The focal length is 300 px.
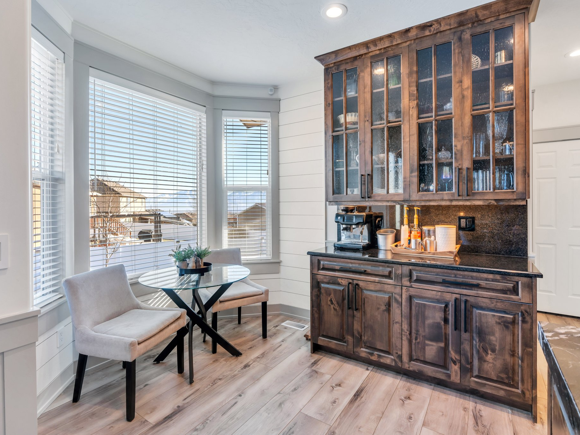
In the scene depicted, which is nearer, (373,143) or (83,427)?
(83,427)

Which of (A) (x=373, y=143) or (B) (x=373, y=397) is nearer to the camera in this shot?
(B) (x=373, y=397)

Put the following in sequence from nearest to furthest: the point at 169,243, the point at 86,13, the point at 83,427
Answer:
the point at 83,427 → the point at 86,13 → the point at 169,243

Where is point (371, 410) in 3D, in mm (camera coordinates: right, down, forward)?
(540, 1278, 2022)

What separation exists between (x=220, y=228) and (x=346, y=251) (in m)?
1.63

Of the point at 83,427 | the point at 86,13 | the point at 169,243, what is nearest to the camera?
the point at 83,427

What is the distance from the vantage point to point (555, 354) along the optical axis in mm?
848

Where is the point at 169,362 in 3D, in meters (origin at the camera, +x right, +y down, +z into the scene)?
(-1.05, 1.26, 2.63)

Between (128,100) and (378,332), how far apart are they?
303 cm

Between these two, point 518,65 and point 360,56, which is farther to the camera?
point 360,56

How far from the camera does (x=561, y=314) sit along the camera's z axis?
359 centimetres

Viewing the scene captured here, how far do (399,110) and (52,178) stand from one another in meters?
2.76

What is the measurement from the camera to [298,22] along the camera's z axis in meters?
2.43

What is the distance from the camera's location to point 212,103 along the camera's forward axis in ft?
11.9

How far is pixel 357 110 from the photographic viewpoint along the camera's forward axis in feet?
9.14

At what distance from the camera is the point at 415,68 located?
8.07 feet

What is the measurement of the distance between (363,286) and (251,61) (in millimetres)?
2439

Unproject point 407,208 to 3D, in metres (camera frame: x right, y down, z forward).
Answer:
(1.07, -0.08, 2.81)

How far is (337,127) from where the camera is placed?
2900mm

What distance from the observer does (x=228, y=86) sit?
3.64 meters

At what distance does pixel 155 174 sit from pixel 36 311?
2.10m

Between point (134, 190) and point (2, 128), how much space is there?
183cm

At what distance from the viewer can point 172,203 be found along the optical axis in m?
3.22
